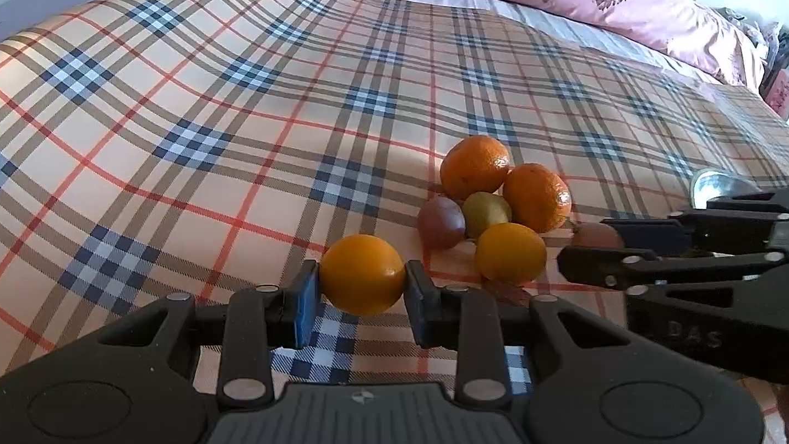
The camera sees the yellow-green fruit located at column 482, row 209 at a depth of 21.3 cm.
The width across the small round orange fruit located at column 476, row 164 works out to 4.3 cm.
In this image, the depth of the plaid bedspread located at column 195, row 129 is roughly 25.0 cm.
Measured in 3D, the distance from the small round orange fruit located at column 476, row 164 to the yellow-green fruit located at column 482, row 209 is 2.8 cm.
